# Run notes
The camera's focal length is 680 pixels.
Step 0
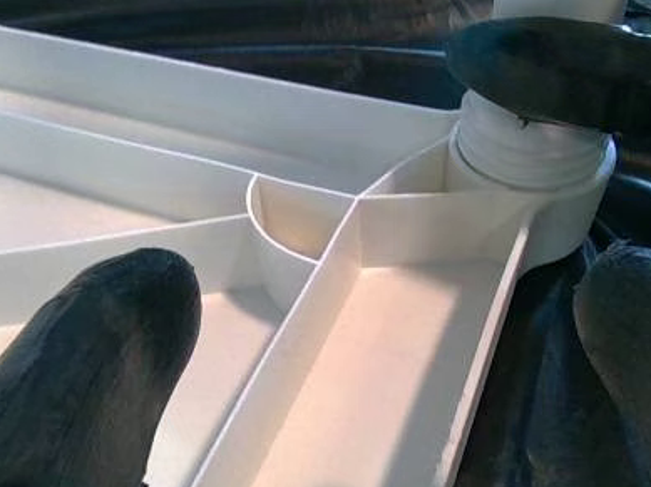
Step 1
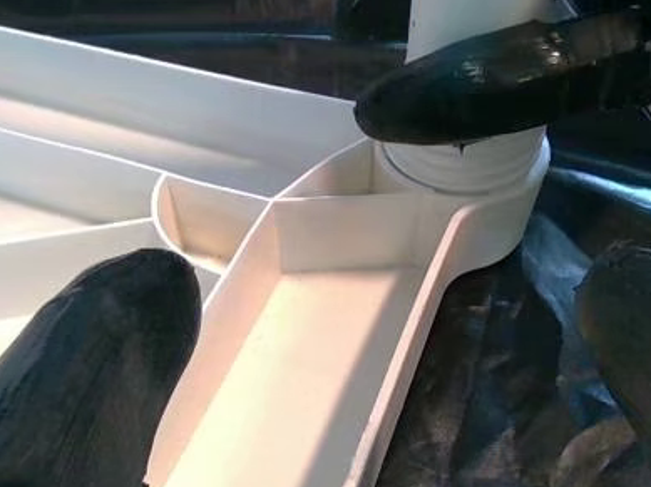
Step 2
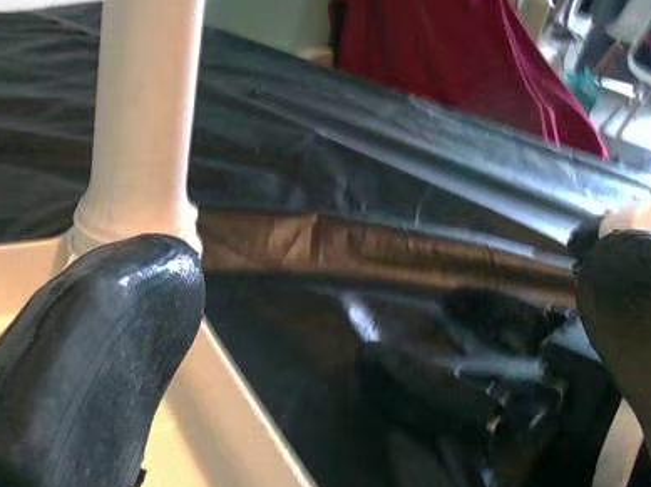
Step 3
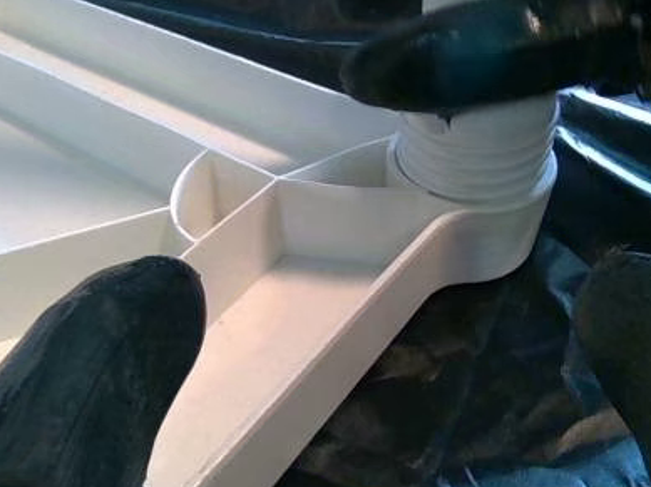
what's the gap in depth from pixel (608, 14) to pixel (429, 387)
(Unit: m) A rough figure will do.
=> about 0.05 meters
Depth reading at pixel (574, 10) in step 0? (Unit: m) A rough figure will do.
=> about 0.18 meters
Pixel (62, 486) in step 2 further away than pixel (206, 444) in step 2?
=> no
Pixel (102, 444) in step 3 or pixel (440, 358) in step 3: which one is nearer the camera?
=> pixel (102, 444) in step 3
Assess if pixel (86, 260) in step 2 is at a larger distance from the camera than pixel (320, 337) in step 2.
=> no
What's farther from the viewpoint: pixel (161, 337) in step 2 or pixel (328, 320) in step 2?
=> pixel (328, 320) in step 2
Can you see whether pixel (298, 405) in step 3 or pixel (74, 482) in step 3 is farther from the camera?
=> pixel (298, 405) in step 3
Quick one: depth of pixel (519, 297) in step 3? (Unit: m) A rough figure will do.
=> about 0.22 meters
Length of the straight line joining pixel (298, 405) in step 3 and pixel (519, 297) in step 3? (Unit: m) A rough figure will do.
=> about 0.09 meters
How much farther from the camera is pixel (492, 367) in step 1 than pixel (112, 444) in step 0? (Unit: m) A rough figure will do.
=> 0.12 meters
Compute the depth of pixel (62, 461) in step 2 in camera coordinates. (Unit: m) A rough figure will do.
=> about 0.06 meters
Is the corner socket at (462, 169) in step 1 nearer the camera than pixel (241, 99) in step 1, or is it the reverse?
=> the corner socket at (462, 169) in step 1
